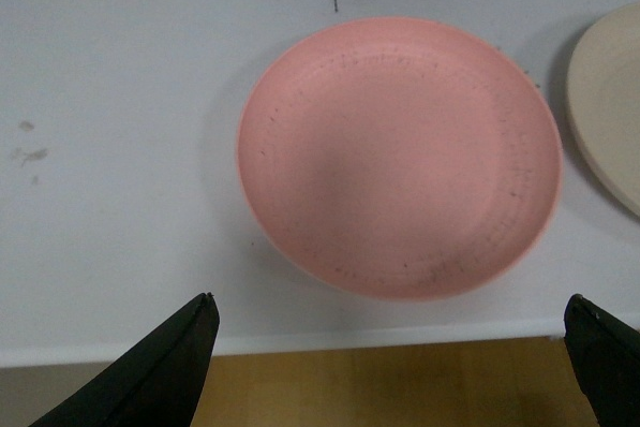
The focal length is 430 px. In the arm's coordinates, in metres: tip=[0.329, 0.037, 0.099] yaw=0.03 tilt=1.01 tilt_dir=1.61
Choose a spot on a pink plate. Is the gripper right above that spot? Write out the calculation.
Pink plate: pixel (401, 156)
Spot straight below the gripper: (341, 416)
Error right in the image ≈ 0.036 m
Error up in the image ≈ 0.157 m
Image right, in the arm's axes = (cos(yaw), sin(yaw)) = (cos(0.03), sin(0.03)) = (1.000, 0.030)
Image up, in the arm's axes = (-sin(yaw), cos(yaw)) = (-0.030, 1.000)
Move = error right × image right + error up × image up = 0.036 × (1.000, 0.030) + 0.157 × (-0.030, 1.000) = (0.031, 0.158) m
Target = tip + move = (0.329, 0.037) + (0.031, 0.158) = (0.360, 0.195) m
Length of the move = √(0.031² + 0.158²) = 0.161 m
Lined up (within 0.02 m)? 0.161 ≥ 0.02, so no
